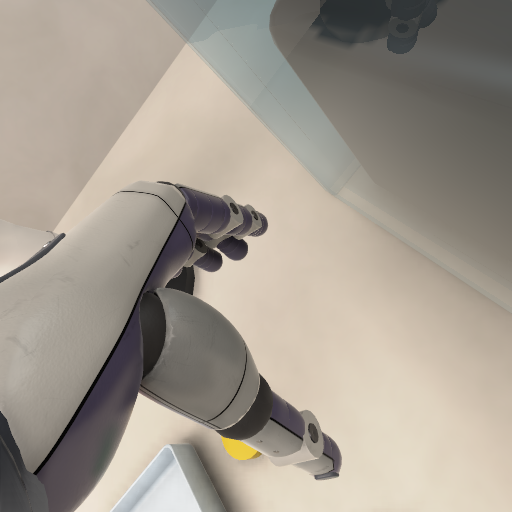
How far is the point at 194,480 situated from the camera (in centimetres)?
38.0

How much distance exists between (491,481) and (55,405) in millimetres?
316

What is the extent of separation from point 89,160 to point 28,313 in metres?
1.703

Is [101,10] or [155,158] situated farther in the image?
[101,10]

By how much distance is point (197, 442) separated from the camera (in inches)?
16.70

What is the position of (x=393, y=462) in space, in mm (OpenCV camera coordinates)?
(110, 166, 311)

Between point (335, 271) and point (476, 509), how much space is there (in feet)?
0.713

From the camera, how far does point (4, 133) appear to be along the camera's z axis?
1.382m

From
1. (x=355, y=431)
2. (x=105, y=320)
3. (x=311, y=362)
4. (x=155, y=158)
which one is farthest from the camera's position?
(x=155, y=158)

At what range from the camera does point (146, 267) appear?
10.2cm

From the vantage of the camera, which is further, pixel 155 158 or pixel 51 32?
pixel 51 32

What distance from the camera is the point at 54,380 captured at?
0.229 ft

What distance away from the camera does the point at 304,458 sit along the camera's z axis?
0.139m

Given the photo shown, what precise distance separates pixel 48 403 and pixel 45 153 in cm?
167.4

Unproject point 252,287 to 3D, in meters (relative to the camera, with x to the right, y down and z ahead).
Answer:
(-0.004, 0.037, 0.452)

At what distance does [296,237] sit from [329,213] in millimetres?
45

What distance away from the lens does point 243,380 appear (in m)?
0.111

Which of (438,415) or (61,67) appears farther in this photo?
(61,67)

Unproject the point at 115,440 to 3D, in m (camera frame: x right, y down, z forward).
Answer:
(-0.030, 0.039, 0.082)

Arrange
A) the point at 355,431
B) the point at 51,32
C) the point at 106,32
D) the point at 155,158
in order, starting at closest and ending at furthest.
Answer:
the point at 355,431
the point at 155,158
the point at 51,32
the point at 106,32

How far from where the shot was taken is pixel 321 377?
36.8 cm

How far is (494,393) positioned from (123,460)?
417 millimetres

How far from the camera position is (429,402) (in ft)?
1.018
